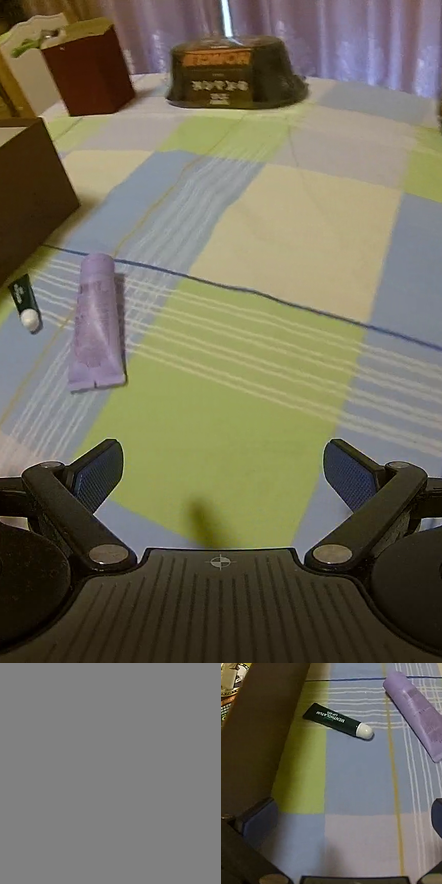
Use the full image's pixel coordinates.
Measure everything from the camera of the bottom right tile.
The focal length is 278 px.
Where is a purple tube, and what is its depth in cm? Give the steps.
Pixel: (423, 716)
Edges: (407, 722), (432, 704)
Apparent size = √((432 - 407)² + (722 - 704)²) = 31 px
Real size ≈ 3.5 cm
Depth = focal length × real size / apparent size = 278 × 3.5 / 31 = 31.4 cm
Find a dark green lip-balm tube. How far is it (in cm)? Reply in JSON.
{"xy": [339, 721], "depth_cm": 29.7}
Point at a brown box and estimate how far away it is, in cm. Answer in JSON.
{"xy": [272, 675], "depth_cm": 23.8}
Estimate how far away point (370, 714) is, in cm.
31.5
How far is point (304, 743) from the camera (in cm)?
29.4
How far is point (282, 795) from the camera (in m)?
0.262
